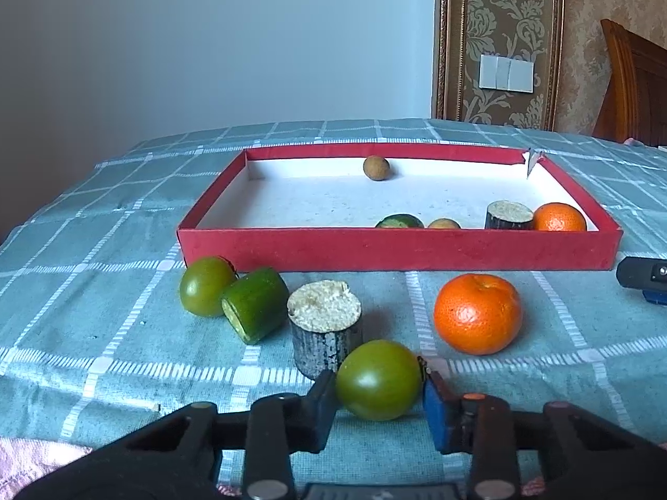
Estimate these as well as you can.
Query: If this photo were rotated 360 degrees, which side would the orange at column 478, row 313 be on, right or left?
Result: right
Query: Does hugging the left side of the frame give less or more clearance from the orange at column 478, row 313 than hugging the right side?
Result: more
